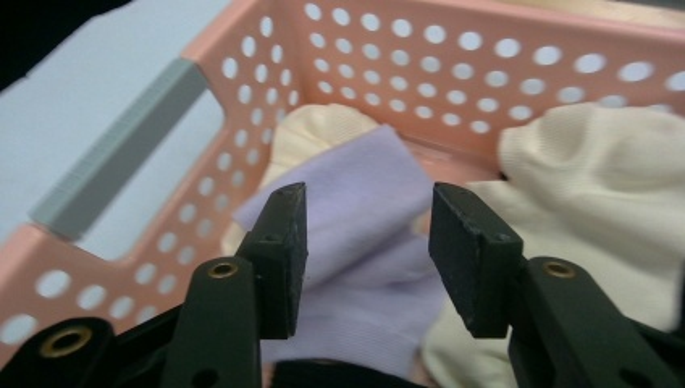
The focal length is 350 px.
* **camera-to-point at (650, 36) distance (cm):** 11.8
* **farther item, the point at (655, 180) vs the point at (496, 261):** point at (655, 180)
* **measured depth of the lilac sock near (356, 210) (cm):** 14.6
* **the point at (236, 147) distance from viewpoint (cm):** 17.3
* **Euclidean distance the point at (236, 147) to the point at (655, 180) (cm):** 17.1
* **distance camera to the point at (488, 75) (cm):** 15.4
